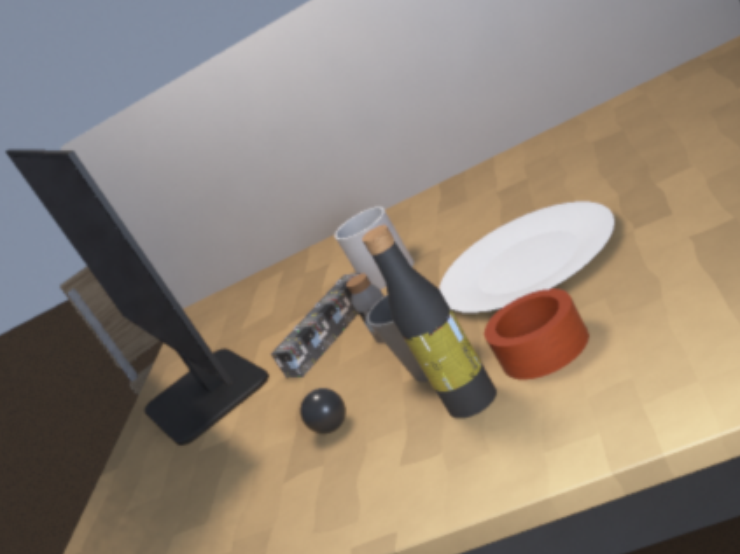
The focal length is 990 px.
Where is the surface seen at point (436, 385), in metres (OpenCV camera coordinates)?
(0.072, 0.119, 1.084)

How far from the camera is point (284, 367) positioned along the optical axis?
139.7cm

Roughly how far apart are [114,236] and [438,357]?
1.421ft

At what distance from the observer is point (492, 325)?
1.136m

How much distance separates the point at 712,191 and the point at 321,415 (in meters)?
0.555

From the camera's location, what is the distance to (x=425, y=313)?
1040 millimetres

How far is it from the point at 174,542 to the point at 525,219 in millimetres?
662

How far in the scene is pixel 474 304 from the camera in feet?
4.210

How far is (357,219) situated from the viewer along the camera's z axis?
61.11 inches

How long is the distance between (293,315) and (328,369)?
25.4cm

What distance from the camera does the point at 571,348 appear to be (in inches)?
42.63

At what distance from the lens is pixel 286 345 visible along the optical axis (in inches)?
54.84

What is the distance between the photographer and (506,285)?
4.284ft

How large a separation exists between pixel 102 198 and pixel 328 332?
0.432 metres

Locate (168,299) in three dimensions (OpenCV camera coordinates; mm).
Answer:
(-242, 27, 1170)

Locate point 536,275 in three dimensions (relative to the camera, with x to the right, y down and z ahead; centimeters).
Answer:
(21.2, -0.2, 128.9)

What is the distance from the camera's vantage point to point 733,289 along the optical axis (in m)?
1.053

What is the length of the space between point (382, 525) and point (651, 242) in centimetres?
49.2
